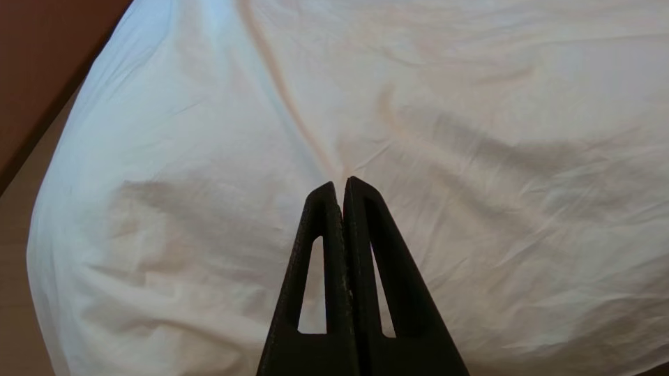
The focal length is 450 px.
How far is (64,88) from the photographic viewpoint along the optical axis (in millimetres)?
1614

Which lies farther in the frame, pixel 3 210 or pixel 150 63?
pixel 3 210

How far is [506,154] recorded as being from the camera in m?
0.36

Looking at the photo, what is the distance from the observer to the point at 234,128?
1.196ft

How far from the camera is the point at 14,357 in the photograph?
0.85 m

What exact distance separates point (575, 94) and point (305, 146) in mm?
214

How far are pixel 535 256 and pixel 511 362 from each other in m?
0.09

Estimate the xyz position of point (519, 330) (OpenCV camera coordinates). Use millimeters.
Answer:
(144, 112, 361)

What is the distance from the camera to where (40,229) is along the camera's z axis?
40.7cm

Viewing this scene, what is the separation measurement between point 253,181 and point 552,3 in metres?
0.35

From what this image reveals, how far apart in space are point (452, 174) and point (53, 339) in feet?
1.20

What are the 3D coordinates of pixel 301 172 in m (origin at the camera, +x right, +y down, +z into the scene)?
(-0.025, -0.011, 0.345)

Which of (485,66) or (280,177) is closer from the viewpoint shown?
(280,177)

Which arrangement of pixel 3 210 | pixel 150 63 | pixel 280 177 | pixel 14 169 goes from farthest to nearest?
pixel 14 169 > pixel 3 210 > pixel 150 63 > pixel 280 177

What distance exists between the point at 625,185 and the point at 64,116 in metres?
1.69

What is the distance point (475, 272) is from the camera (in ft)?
1.17

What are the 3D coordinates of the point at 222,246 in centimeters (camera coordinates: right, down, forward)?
(-9.1, 4.7, 36.1)

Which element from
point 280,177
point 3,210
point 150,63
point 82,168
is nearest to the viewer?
point 280,177

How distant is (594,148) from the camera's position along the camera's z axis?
0.35 metres

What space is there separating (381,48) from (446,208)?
15.6 cm

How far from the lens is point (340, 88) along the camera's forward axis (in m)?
0.38

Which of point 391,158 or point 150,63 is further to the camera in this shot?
point 150,63

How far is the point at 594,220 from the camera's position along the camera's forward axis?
0.36m
